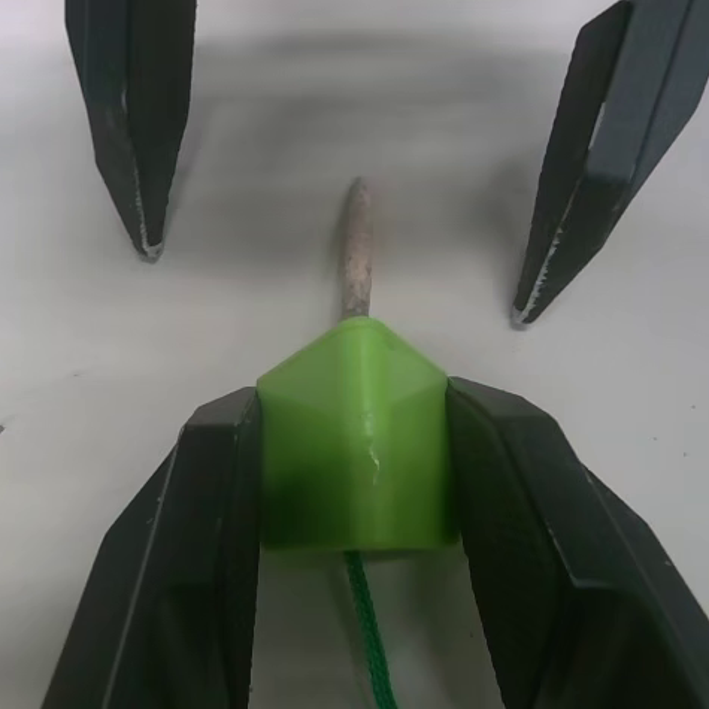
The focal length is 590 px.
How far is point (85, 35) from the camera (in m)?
0.09
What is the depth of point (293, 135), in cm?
12.9
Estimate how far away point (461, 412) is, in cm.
8.5
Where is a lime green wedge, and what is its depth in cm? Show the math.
Position in the image: (353, 436)
Edges: (352, 318), (361, 551)
Apparent size = √((361 - 352)² + (551 - 318)²) = 233 px
Real size ≈ 3.2 cm
Distance from the camera = focal length · real size / apparent size = 590 · 3.2 / 233 = 8.1 cm
